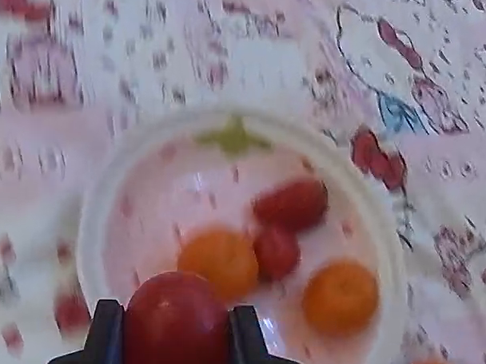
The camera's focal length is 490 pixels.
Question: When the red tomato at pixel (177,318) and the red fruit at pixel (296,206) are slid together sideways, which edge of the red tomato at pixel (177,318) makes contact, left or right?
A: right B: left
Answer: A

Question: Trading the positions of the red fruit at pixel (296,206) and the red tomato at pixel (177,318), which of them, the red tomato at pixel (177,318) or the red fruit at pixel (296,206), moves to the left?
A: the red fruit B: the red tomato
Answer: A

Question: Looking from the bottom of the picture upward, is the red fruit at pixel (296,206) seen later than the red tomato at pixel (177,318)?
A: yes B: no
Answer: A

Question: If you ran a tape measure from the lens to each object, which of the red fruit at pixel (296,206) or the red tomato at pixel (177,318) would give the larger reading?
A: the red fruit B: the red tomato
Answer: A

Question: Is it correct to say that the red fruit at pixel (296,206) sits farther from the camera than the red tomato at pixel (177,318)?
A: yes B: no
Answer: A

